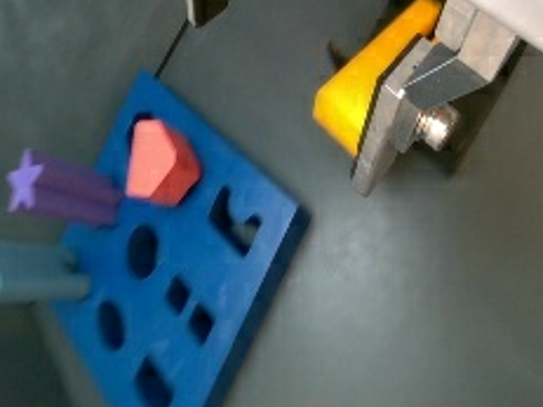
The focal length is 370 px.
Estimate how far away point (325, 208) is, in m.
0.363
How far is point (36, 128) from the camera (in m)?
0.450
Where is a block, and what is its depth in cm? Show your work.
Position in the image: (163, 165)
Edges: (130, 159), (197, 167)
Size in the image = √((197 − 130)² + (167 − 159)²) = 67 px
Real size ≈ 6.2 cm
Distance = focal length × real size ÷ size in the image = 370 × 6.2 ÷ 67 = 34.2 cm
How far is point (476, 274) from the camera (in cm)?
30.3
